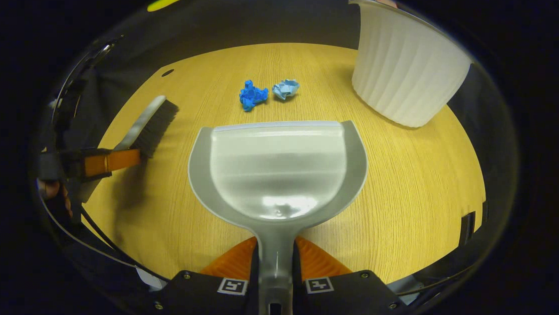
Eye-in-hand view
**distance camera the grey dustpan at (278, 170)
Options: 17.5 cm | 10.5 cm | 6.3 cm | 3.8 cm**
17.5 cm

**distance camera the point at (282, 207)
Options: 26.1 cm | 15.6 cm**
15.6 cm

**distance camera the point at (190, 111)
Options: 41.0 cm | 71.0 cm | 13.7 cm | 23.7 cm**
23.7 cm

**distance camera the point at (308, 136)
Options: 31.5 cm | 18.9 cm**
18.9 cm

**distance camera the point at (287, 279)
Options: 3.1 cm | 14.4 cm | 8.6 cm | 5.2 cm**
8.6 cm

